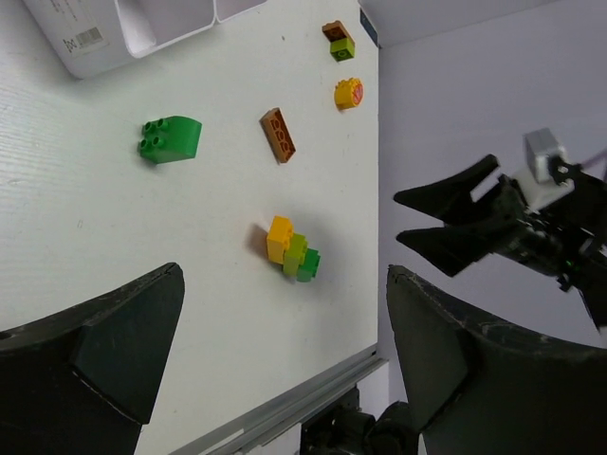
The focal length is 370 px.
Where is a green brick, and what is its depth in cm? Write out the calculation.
Location: (342, 47)
Opposite edges: (331, 53), (354, 46)
Size in pixels = sqrt((354 - 331)^2 + (53 - 46)^2) = 24 px
True size: about 4.0 cm
Depth = focal length * true size / size in pixels = 370 * 4.0 / 24 = 61.7 cm
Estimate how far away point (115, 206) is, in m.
0.295
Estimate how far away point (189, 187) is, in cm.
36.1
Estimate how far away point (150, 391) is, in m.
0.117
